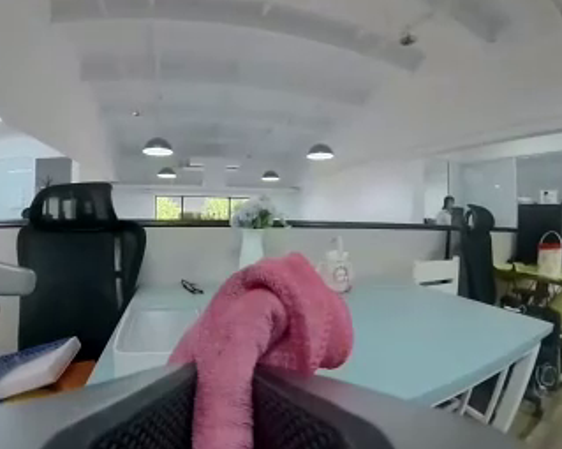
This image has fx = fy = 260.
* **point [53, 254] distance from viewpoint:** 2.3 feet.
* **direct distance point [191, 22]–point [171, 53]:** 2.0 feet.
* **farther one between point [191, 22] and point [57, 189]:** Point [191, 22].
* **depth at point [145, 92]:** 12.7 feet.
